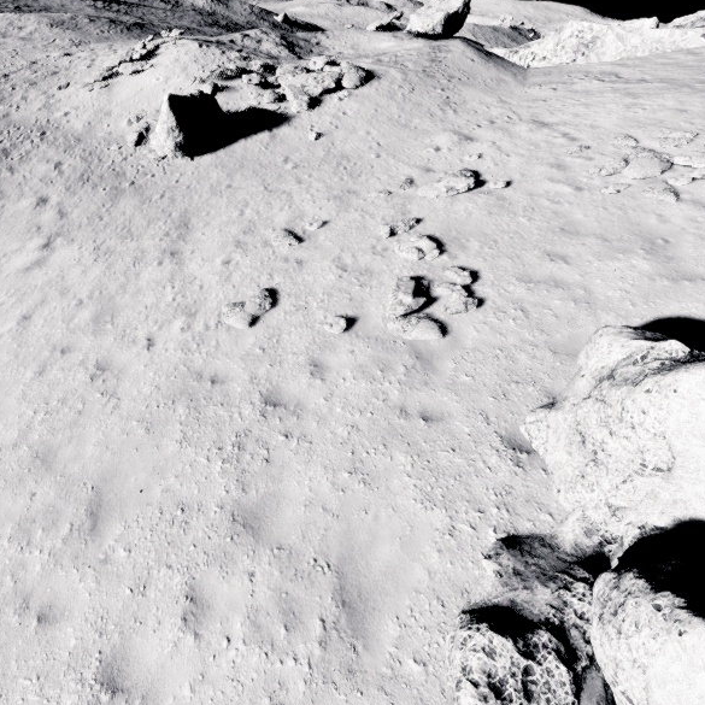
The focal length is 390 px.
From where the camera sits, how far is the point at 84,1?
61.5m

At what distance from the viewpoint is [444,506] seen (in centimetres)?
547

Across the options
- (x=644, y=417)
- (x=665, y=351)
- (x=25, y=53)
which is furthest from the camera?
(x=25, y=53)

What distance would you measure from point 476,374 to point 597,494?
8.57ft

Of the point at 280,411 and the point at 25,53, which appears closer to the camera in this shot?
the point at 280,411

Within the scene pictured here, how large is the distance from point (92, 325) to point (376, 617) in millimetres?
9160

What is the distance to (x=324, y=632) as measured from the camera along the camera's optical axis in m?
4.68

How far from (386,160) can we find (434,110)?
530 cm

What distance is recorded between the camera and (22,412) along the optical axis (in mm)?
7715

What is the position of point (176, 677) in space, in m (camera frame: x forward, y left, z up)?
(4.54, 2.05, -3.77)

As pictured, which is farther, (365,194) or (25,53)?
(25,53)

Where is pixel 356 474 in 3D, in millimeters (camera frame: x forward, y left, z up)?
(5978, -46, -1858)

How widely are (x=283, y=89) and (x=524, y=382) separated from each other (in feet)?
62.9

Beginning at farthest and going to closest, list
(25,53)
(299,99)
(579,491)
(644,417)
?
(25,53)
(299,99)
(579,491)
(644,417)

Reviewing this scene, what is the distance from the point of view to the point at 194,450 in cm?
668

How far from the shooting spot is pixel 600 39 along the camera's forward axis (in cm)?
2178

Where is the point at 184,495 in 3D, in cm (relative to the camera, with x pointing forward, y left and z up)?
(611, 266, -226)

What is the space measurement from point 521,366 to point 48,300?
39.5 feet

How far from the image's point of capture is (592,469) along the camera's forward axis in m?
4.92

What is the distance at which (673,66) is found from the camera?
18036 millimetres

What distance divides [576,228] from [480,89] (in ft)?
44.7

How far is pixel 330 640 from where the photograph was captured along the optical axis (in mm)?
4613
